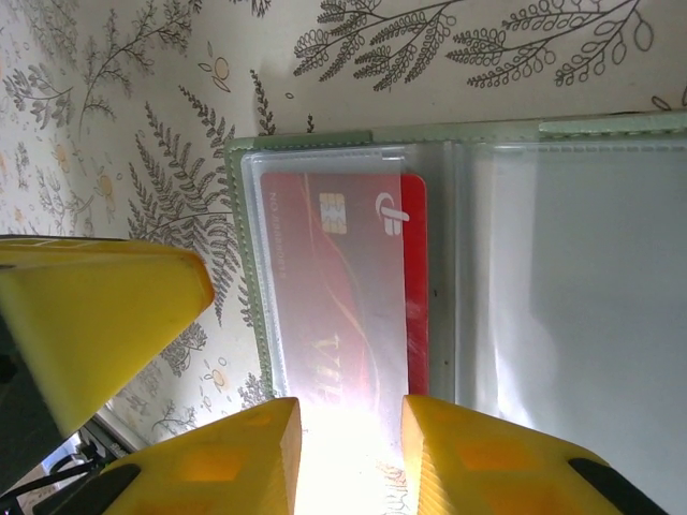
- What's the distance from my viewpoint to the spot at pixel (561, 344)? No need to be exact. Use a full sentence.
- Seen from the camera, the spot at pixel (561, 344) lies at a depth of 90 millimetres.
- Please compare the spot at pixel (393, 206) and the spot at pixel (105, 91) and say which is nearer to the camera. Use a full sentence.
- In this photo, of the spot at pixel (393, 206) and the spot at pixel (105, 91), the one closer to the camera is the spot at pixel (393, 206).
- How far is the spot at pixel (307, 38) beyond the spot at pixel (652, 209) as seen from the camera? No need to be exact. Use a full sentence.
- The range offset of the spot at pixel (307, 38) beyond the spot at pixel (652, 209) is 44 millimetres.
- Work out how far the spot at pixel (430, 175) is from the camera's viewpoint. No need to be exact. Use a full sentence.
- The picture puts the spot at pixel (430, 175) at a depth of 98 millimetres.
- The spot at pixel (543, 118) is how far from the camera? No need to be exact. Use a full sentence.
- The z-distance from the camera to the spot at pixel (543, 118) is 86 millimetres.
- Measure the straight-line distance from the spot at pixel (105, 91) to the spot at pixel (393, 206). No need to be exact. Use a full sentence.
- The distance separating the spot at pixel (105, 91) and the spot at pixel (393, 206) is roughly 173 millimetres.
